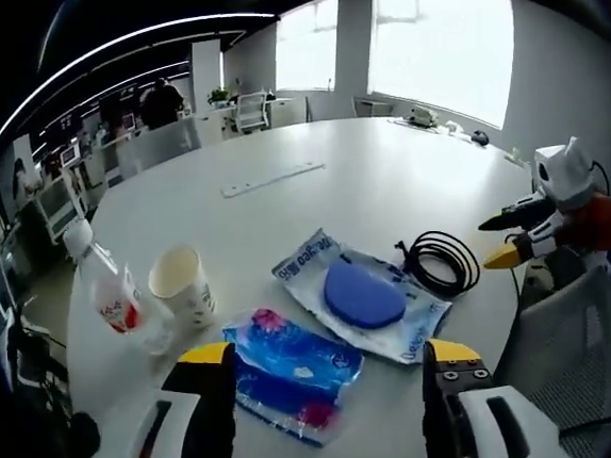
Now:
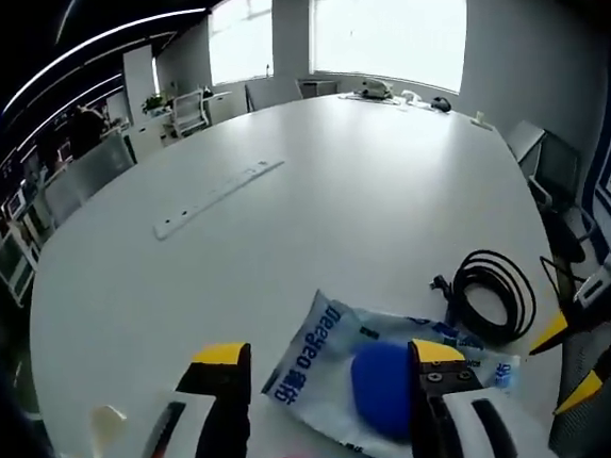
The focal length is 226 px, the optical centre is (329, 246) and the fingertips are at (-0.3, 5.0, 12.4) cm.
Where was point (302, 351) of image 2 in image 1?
[302, 254]
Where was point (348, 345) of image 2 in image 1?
[330, 261]
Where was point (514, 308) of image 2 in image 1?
[463, 274]
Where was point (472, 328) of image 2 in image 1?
[418, 277]
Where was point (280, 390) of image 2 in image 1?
[282, 271]
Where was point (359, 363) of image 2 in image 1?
[333, 271]
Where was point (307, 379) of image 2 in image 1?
[300, 271]
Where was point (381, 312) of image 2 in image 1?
[356, 250]
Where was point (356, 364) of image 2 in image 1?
[331, 271]
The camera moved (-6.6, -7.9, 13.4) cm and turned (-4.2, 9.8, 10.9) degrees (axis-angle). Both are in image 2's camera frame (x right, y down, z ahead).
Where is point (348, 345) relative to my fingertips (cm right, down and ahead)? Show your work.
Same point in image 1: (330, 261)
Lens distortion: too large to triangulate
Estimated depth: about 17.4 cm
Right of the camera: about 1.6 cm
Down from the camera: about 8.2 cm
From the fingertips = (right, down, depth) - fingertips = (1.6, 8.2, 17.4) - (-0.3, 5.0, 12.4) = (1.9, 3.2, 5.0) cm
Between the fingers? no
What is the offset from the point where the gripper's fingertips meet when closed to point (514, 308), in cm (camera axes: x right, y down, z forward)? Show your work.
Same point in image 1: (463, 274)
Lens distortion: too large to triangulate
Estimated depth: about 18.8 cm
Right of the camera: about 21.5 cm
Down from the camera: about 7.2 cm
From the fingertips = (right, down, depth) - fingertips = (21.5, 7.2, 18.8) - (-0.3, 5.0, 12.4) = (21.8, 2.2, 6.4) cm
Between the fingers? no
